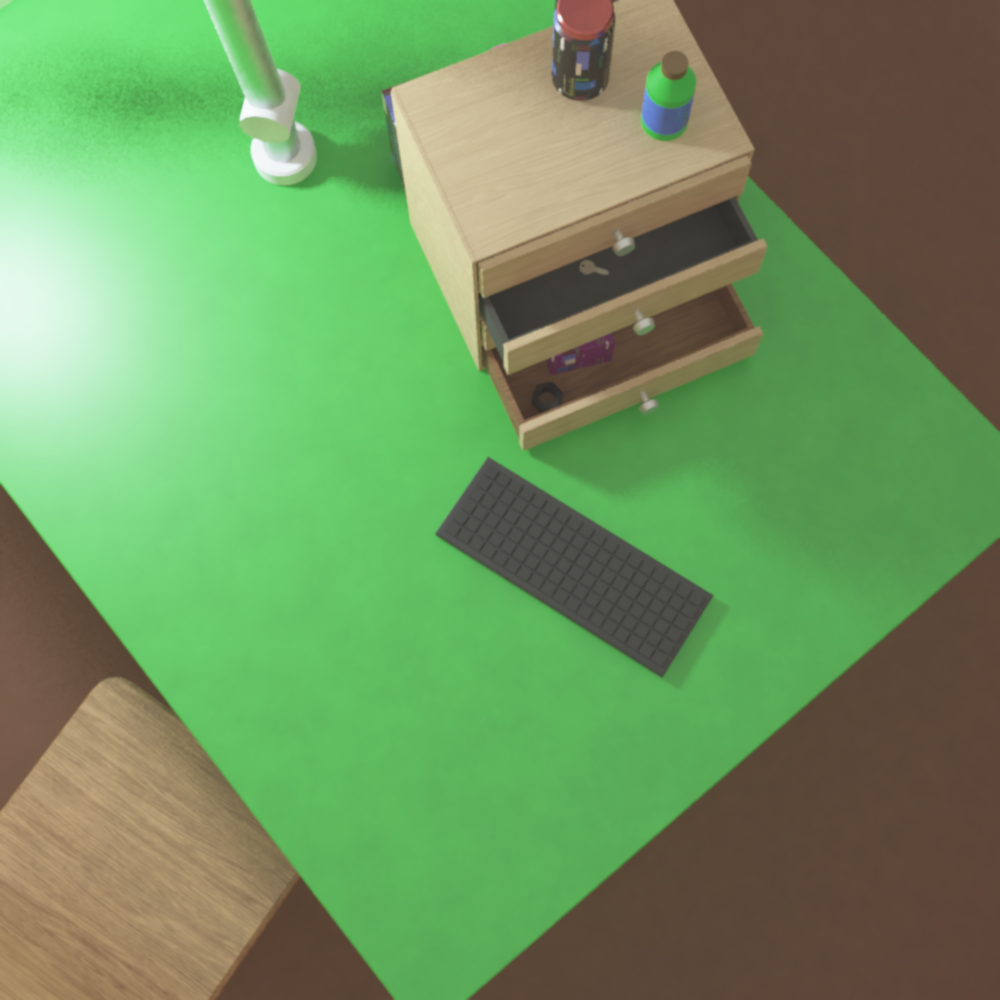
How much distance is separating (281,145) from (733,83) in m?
1.40

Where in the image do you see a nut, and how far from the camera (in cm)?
(546, 389), 201.3 cm

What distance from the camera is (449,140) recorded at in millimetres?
1758

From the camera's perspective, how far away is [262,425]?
202.3 cm

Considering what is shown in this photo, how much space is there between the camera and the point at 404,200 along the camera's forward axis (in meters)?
2.12

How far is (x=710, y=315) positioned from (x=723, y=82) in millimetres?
1258

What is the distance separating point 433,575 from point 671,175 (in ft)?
2.00

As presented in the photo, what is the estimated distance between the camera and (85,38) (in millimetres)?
2202

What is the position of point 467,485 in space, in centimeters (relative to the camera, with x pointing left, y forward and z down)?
(4.4, 199.6, -2.0)

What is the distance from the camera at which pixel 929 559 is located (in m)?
1.96

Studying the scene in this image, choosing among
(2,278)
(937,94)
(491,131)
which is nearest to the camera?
(491,131)

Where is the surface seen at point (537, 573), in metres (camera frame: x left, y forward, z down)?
(-0.050, 1.945, 0.098)

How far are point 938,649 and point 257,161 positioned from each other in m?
1.56

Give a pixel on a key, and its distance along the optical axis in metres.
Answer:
[591, 268], 1.887 metres

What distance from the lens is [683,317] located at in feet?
6.74

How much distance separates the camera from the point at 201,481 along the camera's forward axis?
2001mm

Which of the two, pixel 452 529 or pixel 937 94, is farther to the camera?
pixel 937 94

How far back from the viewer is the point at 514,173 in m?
1.74

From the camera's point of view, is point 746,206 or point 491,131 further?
point 746,206
